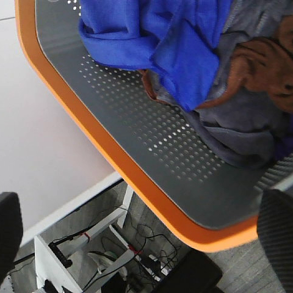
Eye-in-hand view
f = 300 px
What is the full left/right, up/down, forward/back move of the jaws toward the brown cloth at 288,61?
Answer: 161 mm to the right, then 29 mm up, then 227 mm forward
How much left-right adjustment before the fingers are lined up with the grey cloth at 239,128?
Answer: 127 mm to the right
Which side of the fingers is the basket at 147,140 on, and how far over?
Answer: 14 mm to the right
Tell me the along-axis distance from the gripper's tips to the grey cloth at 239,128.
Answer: 249 mm
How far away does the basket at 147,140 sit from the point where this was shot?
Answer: 411 mm
